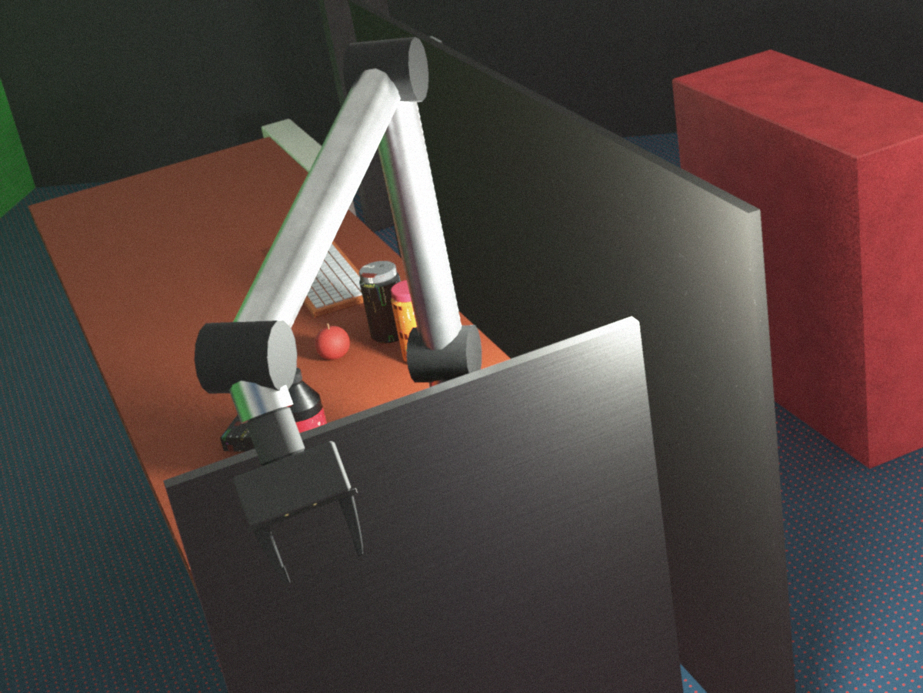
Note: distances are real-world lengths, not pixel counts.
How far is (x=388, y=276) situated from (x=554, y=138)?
17.77 inches

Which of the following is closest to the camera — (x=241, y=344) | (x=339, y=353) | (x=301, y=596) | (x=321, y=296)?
(x=241, y=344)

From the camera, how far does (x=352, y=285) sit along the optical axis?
280.9 cm

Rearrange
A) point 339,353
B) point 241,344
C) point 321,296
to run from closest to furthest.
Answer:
point 241,344 < point 339,353 < point 321,296

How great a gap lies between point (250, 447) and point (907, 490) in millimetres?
1774

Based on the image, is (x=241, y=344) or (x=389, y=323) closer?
(x=241, y=344)

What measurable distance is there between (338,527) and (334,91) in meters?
4.32

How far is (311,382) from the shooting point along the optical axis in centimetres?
251.7

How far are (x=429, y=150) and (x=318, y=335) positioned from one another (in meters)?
1.05

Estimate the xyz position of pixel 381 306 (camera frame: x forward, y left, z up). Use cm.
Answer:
(256.0, 14.1, 7.2)

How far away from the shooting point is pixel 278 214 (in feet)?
10.70

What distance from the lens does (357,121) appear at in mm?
1823

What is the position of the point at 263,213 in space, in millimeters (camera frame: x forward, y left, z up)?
(3281, 451, 302)

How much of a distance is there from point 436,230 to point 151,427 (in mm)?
740

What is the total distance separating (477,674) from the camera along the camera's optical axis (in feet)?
6.76

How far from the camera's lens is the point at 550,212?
2.88 metres

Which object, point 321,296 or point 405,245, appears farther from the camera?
point 321,296

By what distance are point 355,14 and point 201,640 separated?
1.61 metres

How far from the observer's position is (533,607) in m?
2.05

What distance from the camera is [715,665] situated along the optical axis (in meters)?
2.83

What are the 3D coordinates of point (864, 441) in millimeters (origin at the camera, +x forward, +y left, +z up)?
(3489, -976, -230)

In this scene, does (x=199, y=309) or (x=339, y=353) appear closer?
(x=339, y=353)

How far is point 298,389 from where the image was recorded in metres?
2.19
